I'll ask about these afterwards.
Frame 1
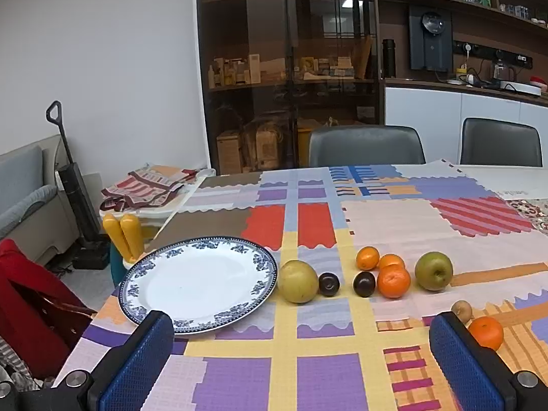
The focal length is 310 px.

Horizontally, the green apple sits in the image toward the right.
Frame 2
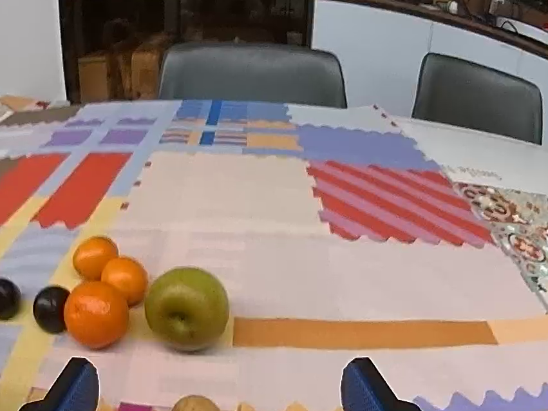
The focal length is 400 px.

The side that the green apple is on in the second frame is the left.
